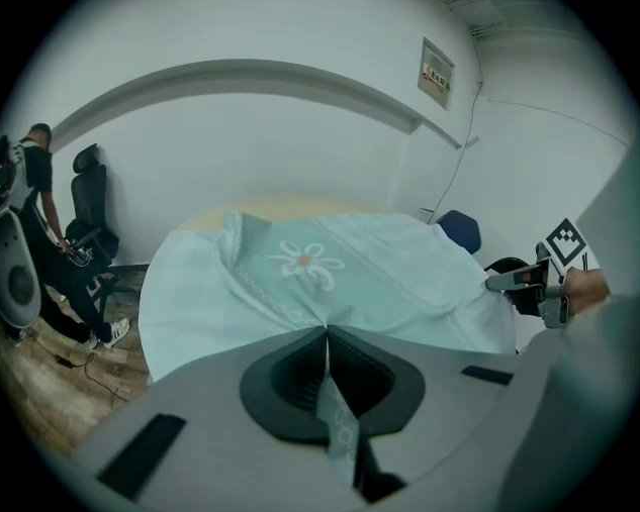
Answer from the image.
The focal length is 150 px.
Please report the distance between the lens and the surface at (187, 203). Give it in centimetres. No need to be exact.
about 83 centimetres

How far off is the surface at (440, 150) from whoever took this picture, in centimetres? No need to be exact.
about 103 centimetres

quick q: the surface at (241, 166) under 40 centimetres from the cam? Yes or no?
no

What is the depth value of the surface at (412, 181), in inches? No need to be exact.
about 48 inches

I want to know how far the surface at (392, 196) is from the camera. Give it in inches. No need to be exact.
about 52 inches

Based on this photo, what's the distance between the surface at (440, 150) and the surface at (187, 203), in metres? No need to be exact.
about 2.14 metres

